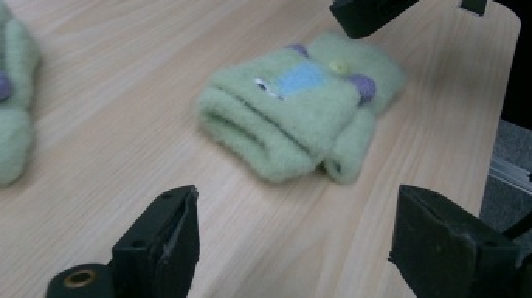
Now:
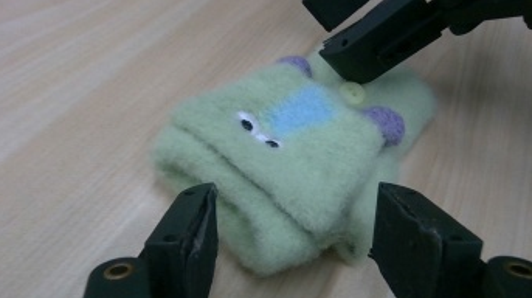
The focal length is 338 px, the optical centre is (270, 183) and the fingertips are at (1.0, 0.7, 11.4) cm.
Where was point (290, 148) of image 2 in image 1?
[292, 101]
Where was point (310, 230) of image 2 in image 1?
[307, 147]
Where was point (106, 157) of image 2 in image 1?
[162, 113]
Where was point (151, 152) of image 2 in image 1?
[196, 105]
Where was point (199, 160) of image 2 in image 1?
[230, 106]
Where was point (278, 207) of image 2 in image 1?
[284, 132]
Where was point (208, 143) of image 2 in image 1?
[236, 95]
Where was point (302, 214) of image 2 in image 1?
[301, 135]
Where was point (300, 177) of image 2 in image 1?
[299, 114]
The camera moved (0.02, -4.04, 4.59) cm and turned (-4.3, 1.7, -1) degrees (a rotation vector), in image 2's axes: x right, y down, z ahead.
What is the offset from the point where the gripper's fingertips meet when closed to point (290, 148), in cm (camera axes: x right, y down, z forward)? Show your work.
In image 1: (292, 101)
Lens distortion: small
Corrected for the turn = (292, 101) rotated by (4.3, -1.7, 1) degrees = (284, 74)
Shift in y = 74 − 148 = -74 px
Pixels from centre = 74 − 183 = -109 px
Depth = (focal length × move down − pixels from centre × move ahead) ÷ shift = (338 × (-4.04) − (-109) × 4.59) ÷ (-74) = (-1365.52 − (-500.31)) ÷ (-74) = -865.21 ÷ (-74) = 11.7 cm
Right of the camera = (x − centre x) × depth ÷ focal length = (290 − 270) × 11.7 ÷ 338 = 0.7 cm
Down from the camera = (y − centre y) × depth ÷ focal length = (148 − 183) × 11.7 ÷ 338 = -1.2 cm
From the fingertips = (right, down, depth) − fingertips = (0.7, -1.2, 11.7) − (1.0, 0.7, 11.4) = (-0.3, -1.9, 0.3) cm
If I closed now, would that point be between the fingertips? maybe
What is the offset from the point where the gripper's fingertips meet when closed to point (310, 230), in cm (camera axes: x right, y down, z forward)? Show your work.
In image 1: (307, 147)
Lens distortion: small
Corrected for the turn = (307, 147) rotated by (4.3, -1.7, 1) degrees = (298, 122)
Shift in y = 122 − 230 = -108 px
Pixels from centre = 122 − 183 = -61 px
Depth = (focal length × move down − pixels from centre × move ahead) ÷ shift = (338 × (-4.04) − (-61) × 4.59) ÷ (-108) = (-1365.52 − (-279.99)) ÷ (-108) = -1085.53 ÷ (-108) = 10.1 cm
Right of the camera = (x − centre x) × depth ÷ focal length = (310 − 270) × 10.1 ÷ 338 = 1.2 cm
Down from the camera = (y − centre y) × depth ÷ focal length = (230 − 183) × 10.1 ÷ 338 = 1.4 cm
From the fingertips = (right, down, depth) − fingertips = (1.2, 1.4, 10.1) − (1.0, 0.7, 11.4) = (0.2, 0.7, -1.3) cm
If I closed now, would that point be between the fingertips? yes
